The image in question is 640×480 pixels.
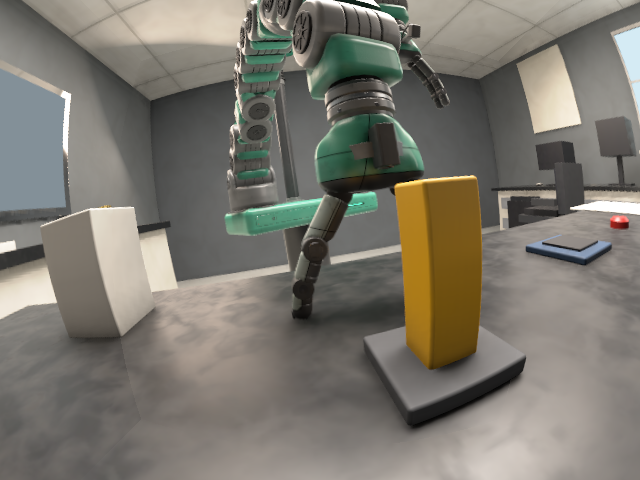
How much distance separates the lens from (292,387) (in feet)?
0.428

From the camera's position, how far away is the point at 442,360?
10.9 centimetres

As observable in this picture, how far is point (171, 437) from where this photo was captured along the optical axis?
0.293 feet

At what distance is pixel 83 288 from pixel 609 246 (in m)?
0.610

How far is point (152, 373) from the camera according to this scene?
145mm

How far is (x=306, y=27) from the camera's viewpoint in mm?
170

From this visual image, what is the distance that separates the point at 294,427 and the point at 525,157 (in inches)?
199.58

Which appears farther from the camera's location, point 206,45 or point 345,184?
point 206,45

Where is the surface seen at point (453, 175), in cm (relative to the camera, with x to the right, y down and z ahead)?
(230.4, -111.3, 408.5)

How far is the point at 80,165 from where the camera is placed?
173.0 centimetres

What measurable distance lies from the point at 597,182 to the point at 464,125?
2.567 metres

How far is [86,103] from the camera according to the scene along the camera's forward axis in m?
1.707

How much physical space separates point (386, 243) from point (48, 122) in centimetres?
447.6

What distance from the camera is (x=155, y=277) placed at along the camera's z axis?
1802 millimetres

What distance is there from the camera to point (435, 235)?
0.326 ft

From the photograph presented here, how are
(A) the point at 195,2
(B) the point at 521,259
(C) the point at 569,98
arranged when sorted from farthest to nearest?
(C) the point at 569,98, (A) the point at 195,2, (B) the point at 521,259

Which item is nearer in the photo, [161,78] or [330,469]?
[330,469]

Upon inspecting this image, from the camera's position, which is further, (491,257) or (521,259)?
(491,257)

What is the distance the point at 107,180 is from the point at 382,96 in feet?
10.432

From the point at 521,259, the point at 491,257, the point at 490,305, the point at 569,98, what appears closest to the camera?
the point at 490,305

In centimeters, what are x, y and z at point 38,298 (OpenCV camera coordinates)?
(-116.9, 24.3, 63.0)

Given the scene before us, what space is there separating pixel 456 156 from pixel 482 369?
4.824 metres

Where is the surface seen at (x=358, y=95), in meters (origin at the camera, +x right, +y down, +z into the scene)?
(0.030, -0.111, 0.182)
